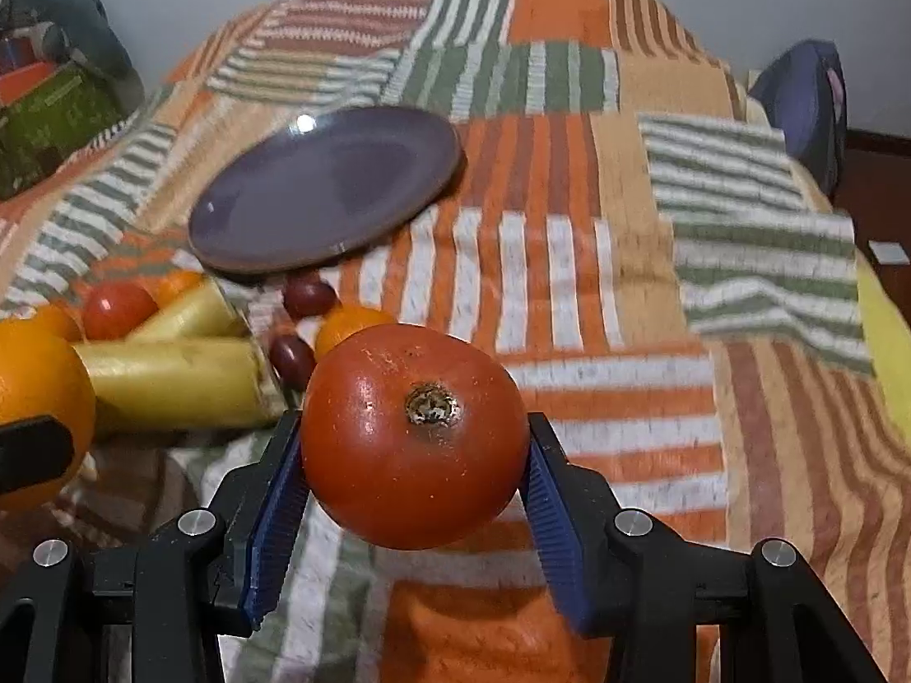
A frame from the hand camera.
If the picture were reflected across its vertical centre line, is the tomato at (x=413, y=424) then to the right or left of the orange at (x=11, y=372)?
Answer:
left
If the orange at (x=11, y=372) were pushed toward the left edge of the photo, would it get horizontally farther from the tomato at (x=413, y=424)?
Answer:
yes
